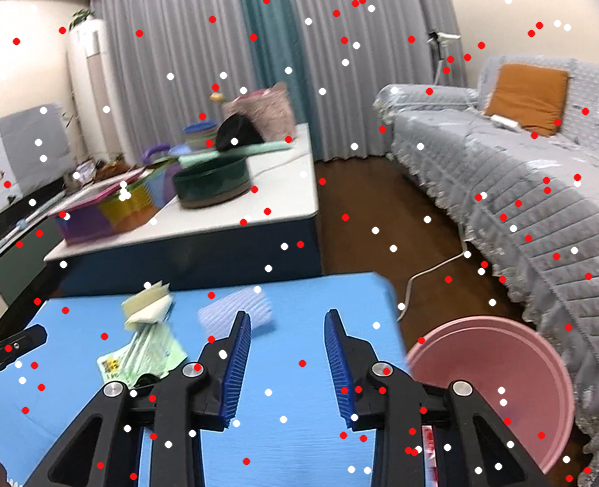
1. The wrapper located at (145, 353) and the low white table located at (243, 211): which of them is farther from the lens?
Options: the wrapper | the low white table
the low white table
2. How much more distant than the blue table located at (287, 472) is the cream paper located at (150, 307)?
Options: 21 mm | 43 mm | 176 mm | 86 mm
176 mm
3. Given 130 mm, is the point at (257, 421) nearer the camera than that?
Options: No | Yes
No
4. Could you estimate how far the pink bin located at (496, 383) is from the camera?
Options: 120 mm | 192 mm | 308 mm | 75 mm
308 mm
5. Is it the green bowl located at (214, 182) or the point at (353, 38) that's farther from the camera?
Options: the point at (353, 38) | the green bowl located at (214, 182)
the point at (353, 38)
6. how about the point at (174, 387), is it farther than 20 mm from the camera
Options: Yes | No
Yes
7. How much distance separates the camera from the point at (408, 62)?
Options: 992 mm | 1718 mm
1718 mm
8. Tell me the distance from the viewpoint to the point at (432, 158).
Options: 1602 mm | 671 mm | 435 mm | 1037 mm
1037 mm
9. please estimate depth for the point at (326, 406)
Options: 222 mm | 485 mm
222 mm
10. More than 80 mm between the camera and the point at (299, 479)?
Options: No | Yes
Yes
